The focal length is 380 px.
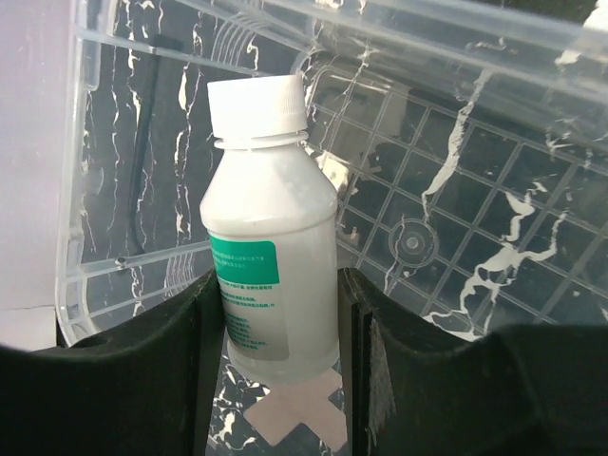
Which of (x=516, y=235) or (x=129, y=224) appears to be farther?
(x=129, y=224)

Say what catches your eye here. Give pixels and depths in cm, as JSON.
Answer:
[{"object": "white bottle", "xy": [271, 218], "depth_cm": 10.6}]

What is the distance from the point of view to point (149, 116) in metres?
0.302

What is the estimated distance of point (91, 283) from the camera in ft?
1.348

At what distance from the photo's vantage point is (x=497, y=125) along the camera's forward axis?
6.50 inches

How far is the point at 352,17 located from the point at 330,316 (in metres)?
0.156

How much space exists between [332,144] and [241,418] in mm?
231

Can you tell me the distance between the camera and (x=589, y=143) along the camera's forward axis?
0.148 metres

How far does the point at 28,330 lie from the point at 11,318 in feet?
0.093

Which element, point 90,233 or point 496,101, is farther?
point 90,233

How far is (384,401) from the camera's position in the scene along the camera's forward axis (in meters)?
0.076

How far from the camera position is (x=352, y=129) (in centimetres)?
20.4

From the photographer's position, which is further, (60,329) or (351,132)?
(60,329)

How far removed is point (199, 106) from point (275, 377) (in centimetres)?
20.9

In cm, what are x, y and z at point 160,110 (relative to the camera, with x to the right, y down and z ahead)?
(-11.4, -9.5, 29.4)

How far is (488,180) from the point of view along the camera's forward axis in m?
0.171

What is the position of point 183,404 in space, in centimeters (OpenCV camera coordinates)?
(-2.8, 4.0, 8.5)

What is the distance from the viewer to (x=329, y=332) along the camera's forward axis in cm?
13.0
